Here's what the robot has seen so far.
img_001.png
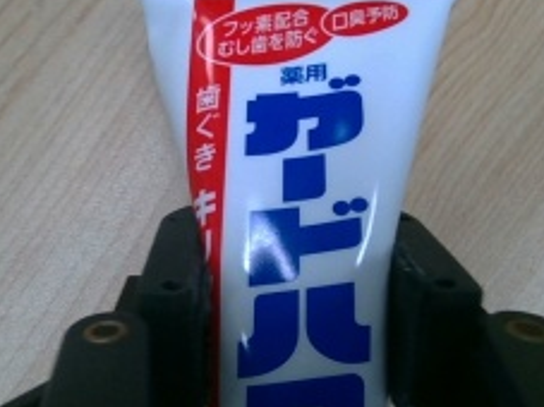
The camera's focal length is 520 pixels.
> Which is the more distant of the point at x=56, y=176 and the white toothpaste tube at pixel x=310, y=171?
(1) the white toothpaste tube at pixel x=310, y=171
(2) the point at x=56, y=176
2
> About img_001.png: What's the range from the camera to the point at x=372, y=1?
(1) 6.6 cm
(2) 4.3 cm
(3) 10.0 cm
3
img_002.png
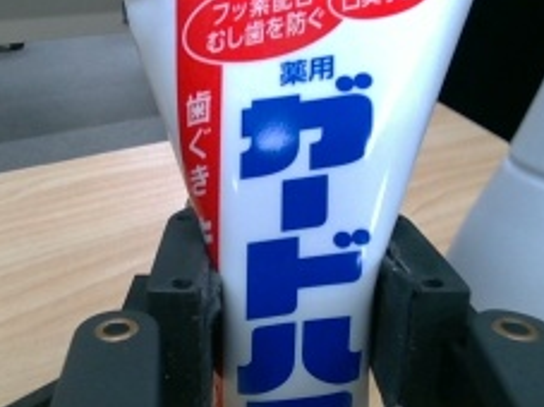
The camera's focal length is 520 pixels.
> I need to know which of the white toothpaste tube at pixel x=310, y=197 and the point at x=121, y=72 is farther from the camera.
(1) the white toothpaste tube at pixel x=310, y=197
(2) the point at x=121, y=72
2
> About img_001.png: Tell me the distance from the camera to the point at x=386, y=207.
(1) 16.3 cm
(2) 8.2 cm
2
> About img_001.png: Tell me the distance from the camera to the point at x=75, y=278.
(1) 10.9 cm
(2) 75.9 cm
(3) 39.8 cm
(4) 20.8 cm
1
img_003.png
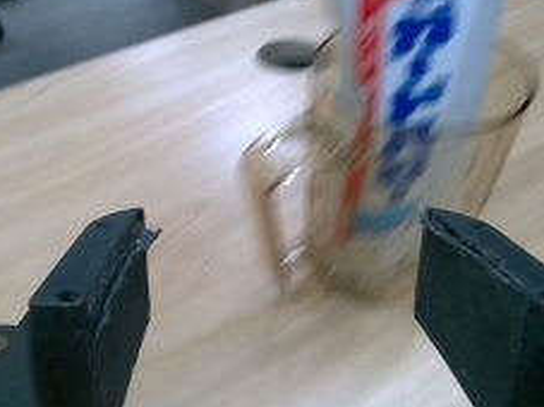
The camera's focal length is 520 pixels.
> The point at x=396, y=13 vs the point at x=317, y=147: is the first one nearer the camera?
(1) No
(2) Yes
2
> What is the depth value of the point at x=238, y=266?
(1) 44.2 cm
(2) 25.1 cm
2
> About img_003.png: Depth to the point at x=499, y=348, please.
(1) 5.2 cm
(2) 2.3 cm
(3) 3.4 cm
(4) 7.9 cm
4
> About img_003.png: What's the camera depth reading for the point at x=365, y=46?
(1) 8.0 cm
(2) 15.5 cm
2
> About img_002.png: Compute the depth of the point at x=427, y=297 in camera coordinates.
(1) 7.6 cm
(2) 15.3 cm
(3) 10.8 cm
1
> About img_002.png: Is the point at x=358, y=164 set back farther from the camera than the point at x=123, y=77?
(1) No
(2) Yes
1
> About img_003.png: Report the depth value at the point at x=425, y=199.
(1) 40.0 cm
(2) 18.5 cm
2
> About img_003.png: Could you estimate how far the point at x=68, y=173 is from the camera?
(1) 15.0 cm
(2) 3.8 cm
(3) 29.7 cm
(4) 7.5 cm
3
